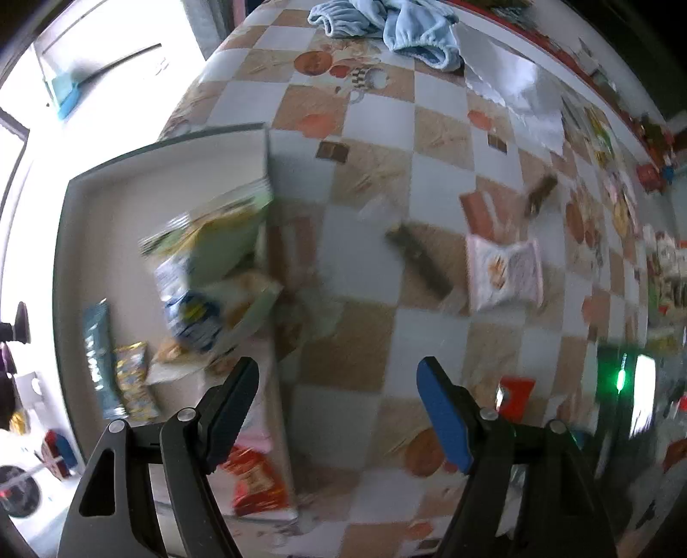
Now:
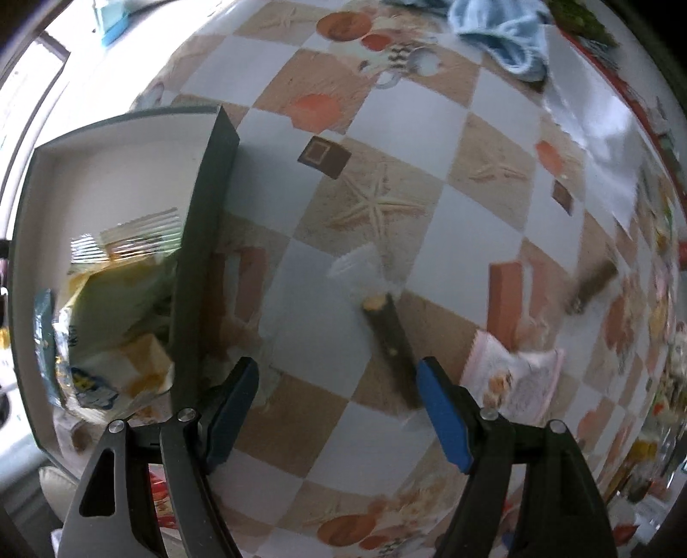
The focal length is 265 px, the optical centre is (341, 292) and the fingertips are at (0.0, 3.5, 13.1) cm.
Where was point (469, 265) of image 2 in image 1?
[445, 199]
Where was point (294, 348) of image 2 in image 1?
[347, 277]
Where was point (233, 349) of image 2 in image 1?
[301, 291]
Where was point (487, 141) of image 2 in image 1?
[433, 120]
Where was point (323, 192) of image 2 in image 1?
[339, 173]
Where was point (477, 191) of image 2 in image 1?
[435, 153]
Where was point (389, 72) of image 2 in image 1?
[355, 91]
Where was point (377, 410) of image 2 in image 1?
[419, 309]
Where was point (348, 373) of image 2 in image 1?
[390, 284]
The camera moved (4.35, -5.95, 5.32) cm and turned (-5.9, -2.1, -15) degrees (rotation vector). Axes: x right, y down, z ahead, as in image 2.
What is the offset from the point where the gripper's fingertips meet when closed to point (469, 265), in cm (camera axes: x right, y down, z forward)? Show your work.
Match in image 1: (445, 199)
Lens distortion: too large to triangulate
Estimated depth ≈ 14.7 cm
Right of the camera ≈ 7.8 cm
Down from the camera ≈ -1.6 cm
From the fingertips = (right, down, depth) - fingertips = (7.8, -1.6, 14.7) - (0.0, 3.5, 13.1) = (7.8, -5.1, 1.6) cm
Would the fingertips close on that exact spot? no
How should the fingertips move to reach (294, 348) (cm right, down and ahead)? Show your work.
Match in image 1: (347, 277)
Lens distortion: small
With the camera's turn undone = (347, 277) rotated by (5.9, 2.1, 15) degrees = (364, 253)
Parallax in y = 253 - 348 = -95 px
Pixels from centre = 253 - 292 = -39 px
Depth = (focal length · move down - pixels from centre · move ahead) / parallax = (265 · (-5.95) - (-39) · 5.32) / (-95) = (-1576.75 - (-207.48)) / (-95) = -1369.27 / (-95) = 14.4 cm
Right of the camera = (x - centre x) · depth / focal length = (294 - 341) · 14.4 / 265 = -2.6 cm
Down from the camera = (y - centre y) · depth / focal length = (348 - 292) · 14.4 / 265 = 3.0 cm
From the fingertips = (right, down, depth) - fingertips = (-2.6, 3.0, 14.4) - (0.0, 3.5, 13.1) = (-2.6, -0.5, 1.3) cm
Would the fingertips close on that exact spot? maybe
